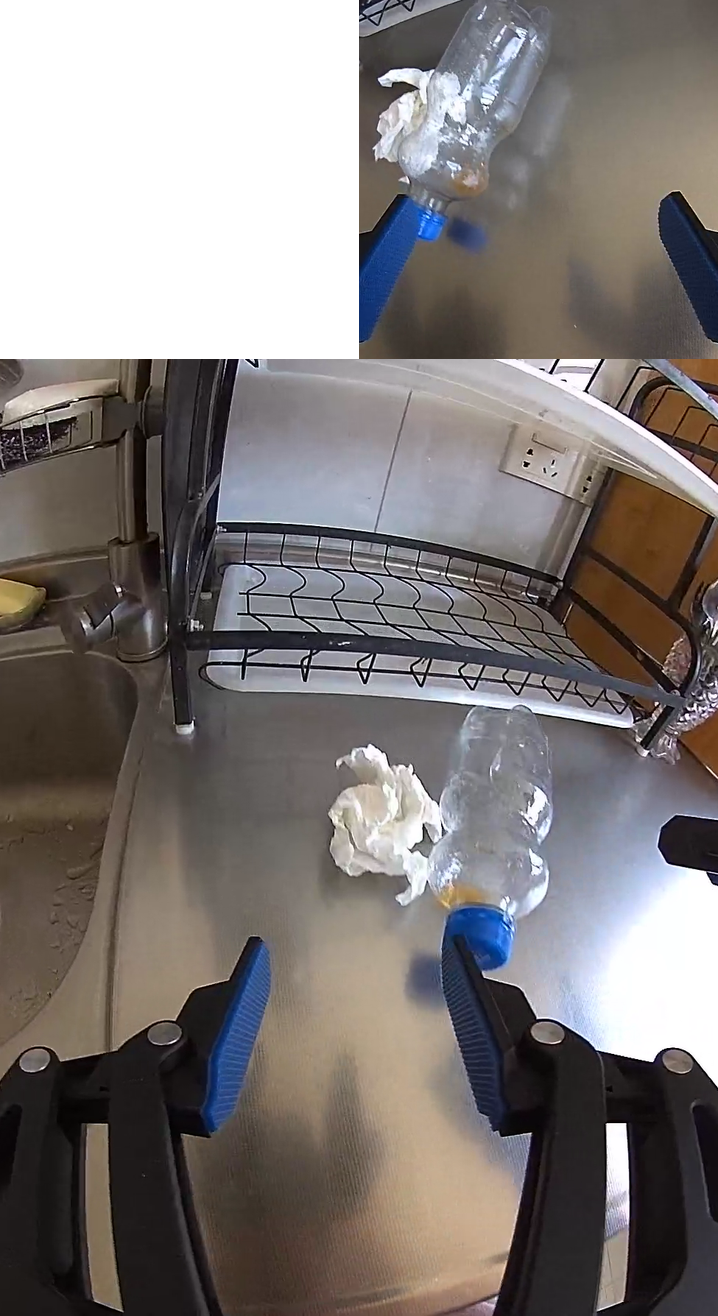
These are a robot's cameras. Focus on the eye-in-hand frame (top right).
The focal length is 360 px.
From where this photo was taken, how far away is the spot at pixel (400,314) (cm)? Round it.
22 centimetres from the camera.
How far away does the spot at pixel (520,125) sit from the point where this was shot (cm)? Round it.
The camera is 23 centimetres from the spot at pixel (520,125).
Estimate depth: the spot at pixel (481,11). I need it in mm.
Depth: 197 millimetres.
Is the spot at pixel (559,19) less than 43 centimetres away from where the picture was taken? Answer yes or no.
yes
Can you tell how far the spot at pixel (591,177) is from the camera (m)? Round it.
It's about 0.20 metres away.
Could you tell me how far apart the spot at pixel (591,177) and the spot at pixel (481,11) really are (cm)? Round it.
Around 12 centimetres, point to point.
